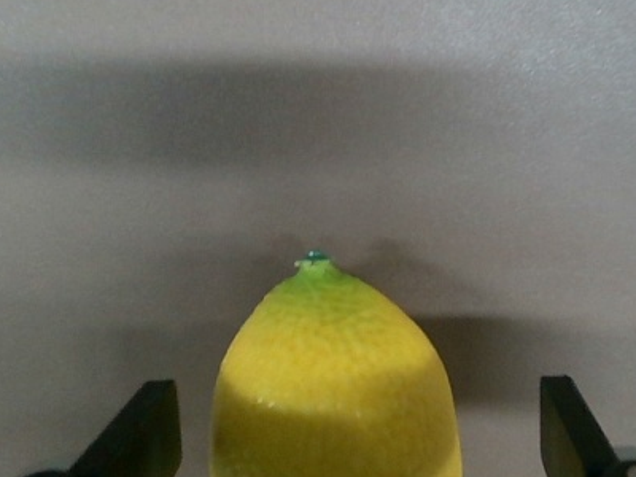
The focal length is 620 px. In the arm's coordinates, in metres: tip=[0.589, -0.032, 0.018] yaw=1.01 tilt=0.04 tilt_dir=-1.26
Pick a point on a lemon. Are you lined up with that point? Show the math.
Lemon: at (336, 407)
Spot straight below the gripper: (361, 387)
Offset right in the image ≈ -0.002 m
Offset up in the image ≈ 0.013 m (measured parallel to the ground, though from here the point appears below the landing spot)
Image right, in the arm's axes = (cos(yaw), sin(yaw)) = (cos(1.01), sin(1.01)) = (0.532, 0.847)
Image up, in the arm's axes = (-sin(yaw), cos(yaw)) = (-0.847, 0.532)
Move = offset right × image right + offset up × image up = -0.002 × (0.532, 0.847) + 0.013 × (-0.847, 0.532) = (-0.012, 0.005) m
New position = tip + move = (0.589, -0.032) + (-0.012, 0.005) = (0.577, -0.027) m
Length of the move = √((-0.012)² + 0.005²) = 0.013 m
Lined up (within 0.02 m)? 0.013 < 0.02, so yes
